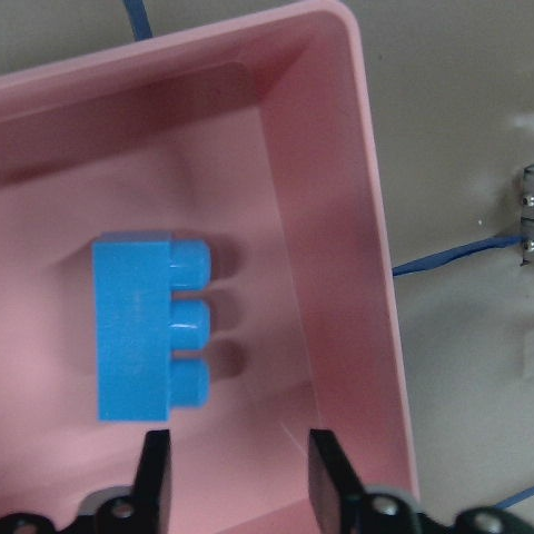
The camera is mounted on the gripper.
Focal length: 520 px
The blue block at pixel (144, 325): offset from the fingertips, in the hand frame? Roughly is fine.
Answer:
0.05 meters to the left / 0.02 meters up / 0.11 meters forward
